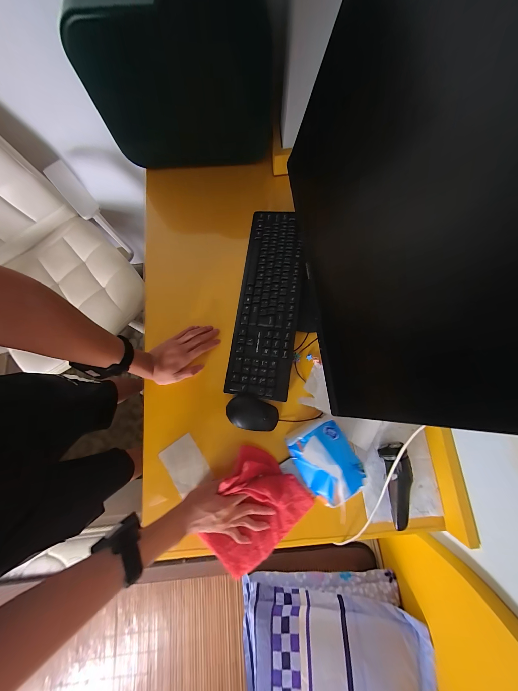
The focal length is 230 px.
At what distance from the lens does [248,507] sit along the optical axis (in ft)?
1.361

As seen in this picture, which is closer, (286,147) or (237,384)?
(237,384)

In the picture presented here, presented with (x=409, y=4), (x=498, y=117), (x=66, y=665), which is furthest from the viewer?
(x=66, y=665)

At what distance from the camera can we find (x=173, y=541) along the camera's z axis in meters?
0.354

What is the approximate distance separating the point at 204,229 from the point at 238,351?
1.958 ft

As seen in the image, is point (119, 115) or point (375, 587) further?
point (375, 587)

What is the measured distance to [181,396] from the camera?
3.798 ft

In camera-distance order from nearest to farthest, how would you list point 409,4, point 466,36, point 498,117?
point 409,4
point 466,36
point 498,117

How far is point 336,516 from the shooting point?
454 millimetres

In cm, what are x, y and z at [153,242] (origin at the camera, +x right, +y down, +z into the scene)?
(-41.8, -41.1, 89.6)

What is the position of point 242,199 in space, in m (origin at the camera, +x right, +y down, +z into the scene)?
(-0.051, -0.452, 0.700)

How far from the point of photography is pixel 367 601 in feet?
1.892

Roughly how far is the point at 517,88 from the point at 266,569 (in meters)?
1.346

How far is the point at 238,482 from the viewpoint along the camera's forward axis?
40.0 cm

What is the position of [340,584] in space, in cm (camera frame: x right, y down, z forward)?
(22.7, 66.3, 62.4)

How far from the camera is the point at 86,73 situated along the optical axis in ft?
1.446

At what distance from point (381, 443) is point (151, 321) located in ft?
3.733

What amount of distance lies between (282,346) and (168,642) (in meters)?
0.924

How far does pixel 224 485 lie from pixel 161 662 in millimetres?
734

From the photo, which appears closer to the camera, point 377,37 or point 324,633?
point 377,37

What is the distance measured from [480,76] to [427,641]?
1225 mm

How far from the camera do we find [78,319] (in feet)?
1.002

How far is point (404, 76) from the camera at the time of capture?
1.451ft
